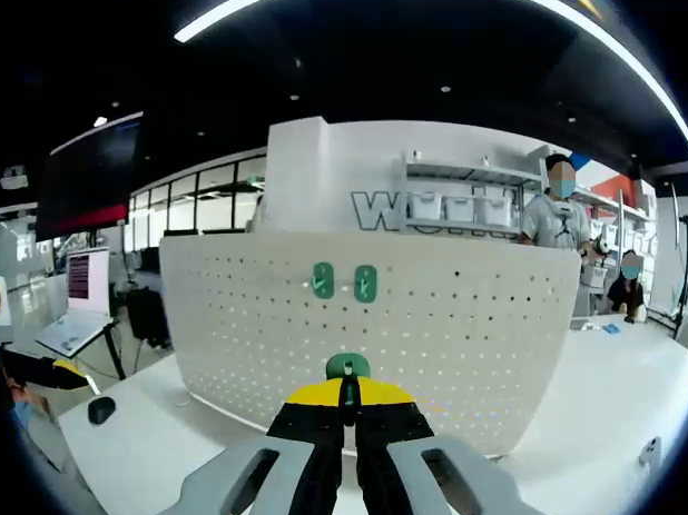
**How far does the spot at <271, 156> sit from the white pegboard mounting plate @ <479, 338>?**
3.05 meters

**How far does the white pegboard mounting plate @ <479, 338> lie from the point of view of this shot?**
0.24 meters

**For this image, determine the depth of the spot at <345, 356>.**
0.13 meters

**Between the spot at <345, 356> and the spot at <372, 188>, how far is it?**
2.74 meters

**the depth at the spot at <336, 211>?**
2.83 meters

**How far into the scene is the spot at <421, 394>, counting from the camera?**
0.27 meters

